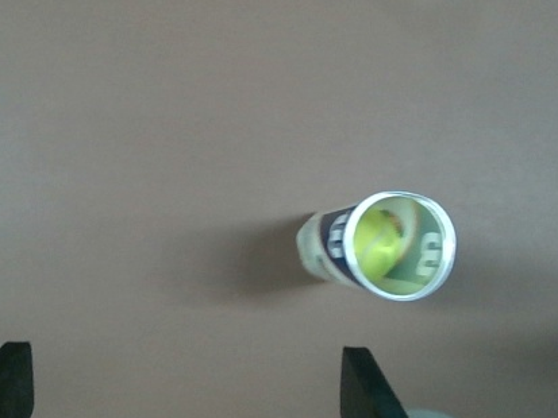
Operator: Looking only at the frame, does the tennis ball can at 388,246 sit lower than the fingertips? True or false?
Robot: False.
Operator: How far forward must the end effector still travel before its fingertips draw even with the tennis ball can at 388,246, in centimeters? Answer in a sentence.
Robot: The tennis ball can at 388,246 lies ahead of the gripper tips, along the gripper axis, by 26.7 cm.
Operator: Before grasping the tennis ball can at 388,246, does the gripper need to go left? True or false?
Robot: false
